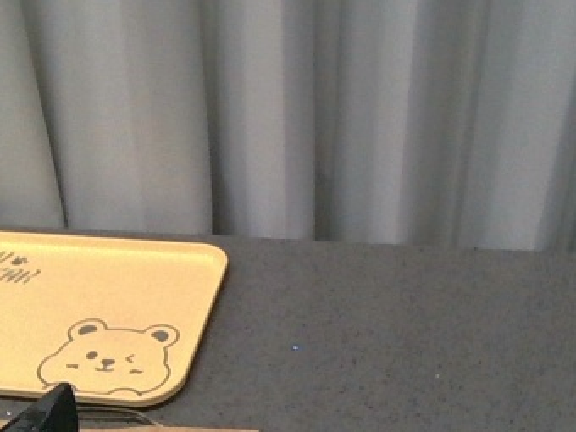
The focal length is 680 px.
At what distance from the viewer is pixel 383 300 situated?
0.619 meters

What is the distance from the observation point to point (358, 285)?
0.643 metres

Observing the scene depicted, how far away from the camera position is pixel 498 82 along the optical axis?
0.666m

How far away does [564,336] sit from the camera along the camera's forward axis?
0.572 m

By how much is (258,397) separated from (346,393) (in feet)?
0.219

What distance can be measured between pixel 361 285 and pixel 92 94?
1.063 ft

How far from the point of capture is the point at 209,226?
746 mm

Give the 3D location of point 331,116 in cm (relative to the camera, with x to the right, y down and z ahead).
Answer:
(4.5, -10.3, 70.5)

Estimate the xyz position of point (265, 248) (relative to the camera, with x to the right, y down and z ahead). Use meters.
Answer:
(-0.024, 0.034, 0.707)

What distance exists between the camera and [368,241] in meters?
0.748

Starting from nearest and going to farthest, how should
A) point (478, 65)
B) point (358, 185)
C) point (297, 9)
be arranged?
point (297, 9) < point (478, 65) < point (358, 185)

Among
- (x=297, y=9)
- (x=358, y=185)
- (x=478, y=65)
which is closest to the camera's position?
(x=297, y=9)

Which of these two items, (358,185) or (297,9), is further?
(358,185)

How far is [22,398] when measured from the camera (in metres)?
0.503

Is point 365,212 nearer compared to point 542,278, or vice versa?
point 542,278

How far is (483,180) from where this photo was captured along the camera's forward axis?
0.716 metres

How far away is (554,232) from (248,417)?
412 millimetres

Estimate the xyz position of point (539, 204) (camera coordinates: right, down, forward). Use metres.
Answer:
(0.257, -0.012, 0.691)

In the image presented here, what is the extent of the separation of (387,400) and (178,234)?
12.83 inches

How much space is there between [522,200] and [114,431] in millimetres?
465

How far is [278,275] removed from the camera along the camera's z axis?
2.163 ft

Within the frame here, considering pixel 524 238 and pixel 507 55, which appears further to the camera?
pixel 524 238

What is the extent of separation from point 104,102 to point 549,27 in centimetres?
42.6
